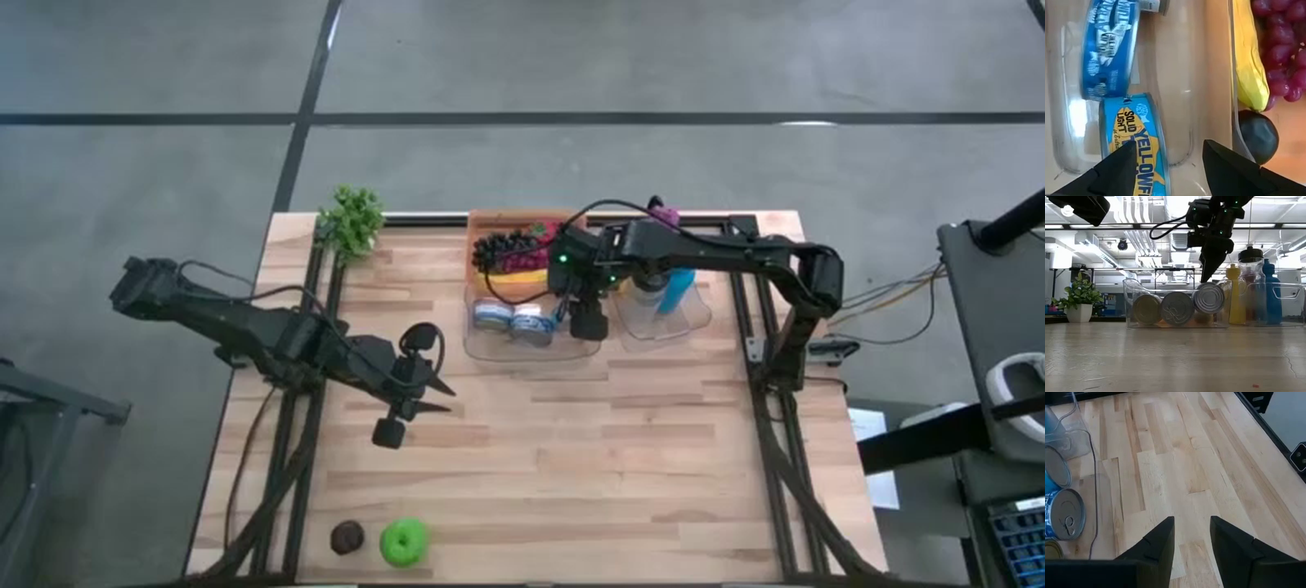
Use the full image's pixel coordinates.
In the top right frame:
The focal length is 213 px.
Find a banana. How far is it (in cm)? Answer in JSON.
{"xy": [1249, 59], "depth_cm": 19.4}
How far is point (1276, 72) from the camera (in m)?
0.206
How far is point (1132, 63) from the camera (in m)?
0.136
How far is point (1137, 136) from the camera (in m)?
0.111
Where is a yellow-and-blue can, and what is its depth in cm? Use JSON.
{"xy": [1141, 157], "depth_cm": 10.9}
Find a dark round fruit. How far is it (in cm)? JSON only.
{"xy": [1258, 133], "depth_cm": 18.8}
